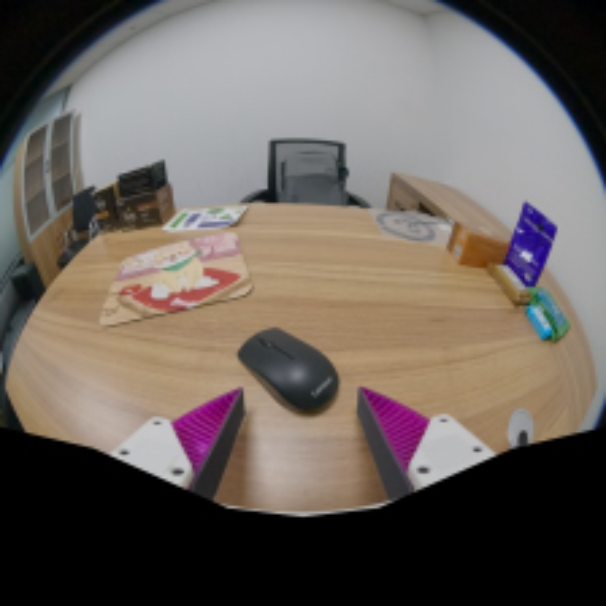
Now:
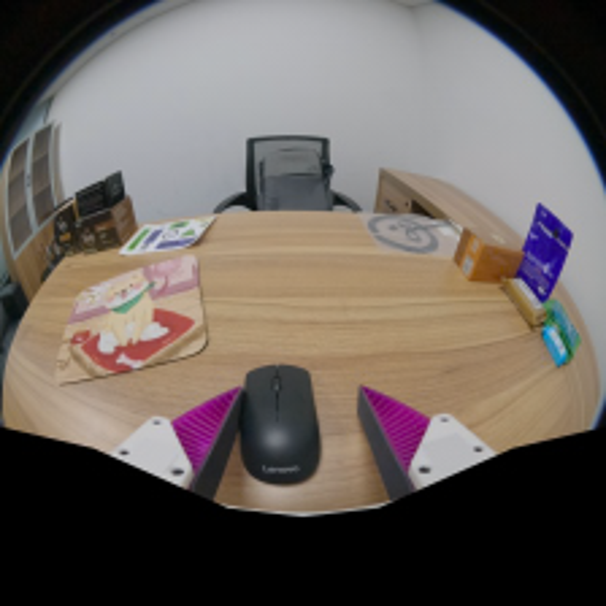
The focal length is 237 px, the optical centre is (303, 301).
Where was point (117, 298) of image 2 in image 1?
[166, 262]
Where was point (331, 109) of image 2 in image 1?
[347, 115]
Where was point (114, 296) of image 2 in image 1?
[163, 260]
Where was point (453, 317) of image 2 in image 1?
[441, 286]
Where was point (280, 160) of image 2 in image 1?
[300, 162]
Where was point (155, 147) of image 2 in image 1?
[179, 143]
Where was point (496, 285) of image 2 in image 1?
[483, 269]
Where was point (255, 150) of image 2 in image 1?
[277, 151]
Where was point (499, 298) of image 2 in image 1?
[485, 280]
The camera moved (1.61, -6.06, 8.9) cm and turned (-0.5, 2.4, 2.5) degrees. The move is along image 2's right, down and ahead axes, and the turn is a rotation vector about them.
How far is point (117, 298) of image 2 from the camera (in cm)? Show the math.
Same point in image 1: (166, 262)
Lens distortion: too large to triangulate
Depth ≈ 27.7 cm
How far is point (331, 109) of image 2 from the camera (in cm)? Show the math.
Same point in image 1: (347, 115)
Lens distortion: too large to triangulate
Depth ≈ 112.1 cm
